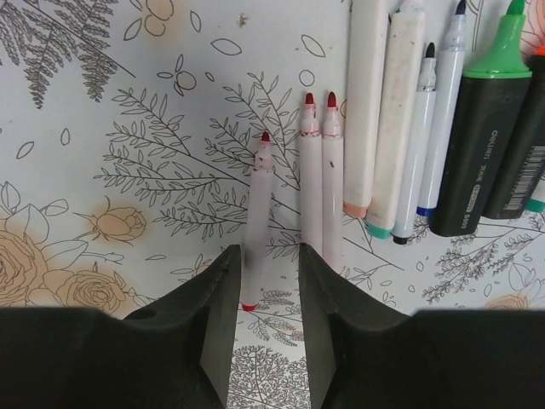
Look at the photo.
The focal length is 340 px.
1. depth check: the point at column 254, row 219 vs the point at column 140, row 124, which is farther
point at column 254, row 219
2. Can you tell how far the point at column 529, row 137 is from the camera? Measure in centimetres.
14.2
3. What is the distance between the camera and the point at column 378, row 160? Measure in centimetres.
13.8
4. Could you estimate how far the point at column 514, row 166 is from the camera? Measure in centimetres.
14.8
